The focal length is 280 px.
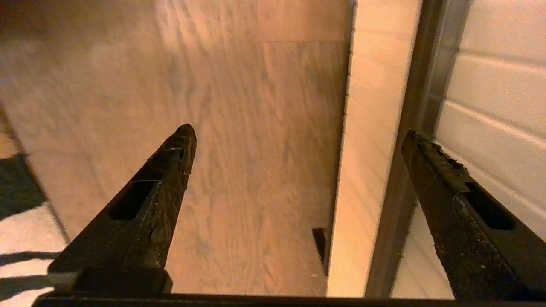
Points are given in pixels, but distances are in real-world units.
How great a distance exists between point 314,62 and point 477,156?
0.986ft

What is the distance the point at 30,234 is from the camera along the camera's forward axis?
45.3 cm

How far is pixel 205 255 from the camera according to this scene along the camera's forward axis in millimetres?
529

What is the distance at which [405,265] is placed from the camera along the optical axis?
7.05 inches

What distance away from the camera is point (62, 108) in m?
0.379

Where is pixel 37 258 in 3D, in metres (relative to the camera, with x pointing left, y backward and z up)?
(0.416, -0.476, -0.191)

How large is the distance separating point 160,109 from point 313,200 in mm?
299

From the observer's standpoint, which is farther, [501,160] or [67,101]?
[67,101]

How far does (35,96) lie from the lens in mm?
368

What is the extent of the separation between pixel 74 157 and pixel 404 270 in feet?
1.506

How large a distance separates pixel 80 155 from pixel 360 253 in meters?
0.417

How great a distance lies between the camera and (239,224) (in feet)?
1.650

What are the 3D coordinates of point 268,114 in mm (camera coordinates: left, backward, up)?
(7, -416, 55)

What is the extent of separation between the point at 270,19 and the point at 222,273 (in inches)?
18.79

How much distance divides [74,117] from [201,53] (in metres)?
0.205

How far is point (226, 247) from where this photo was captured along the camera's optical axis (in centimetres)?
52.5

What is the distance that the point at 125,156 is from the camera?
42.1 cm

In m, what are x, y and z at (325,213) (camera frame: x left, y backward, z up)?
(-0.098, -0.512, -0.118)

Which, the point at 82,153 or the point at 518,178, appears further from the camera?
the point at 82,153

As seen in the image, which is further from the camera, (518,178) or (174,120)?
(174,120)

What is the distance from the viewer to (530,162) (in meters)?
0.096
